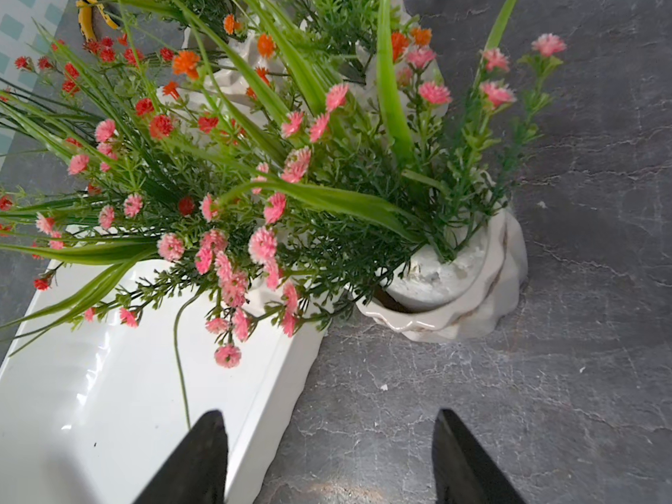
In the pointing direction, the distance still to close between the jaws and the pot @ [480, 281] is 3.0 inches.
To bring the tool in line with the pot @ [480, 281], nudge it right.
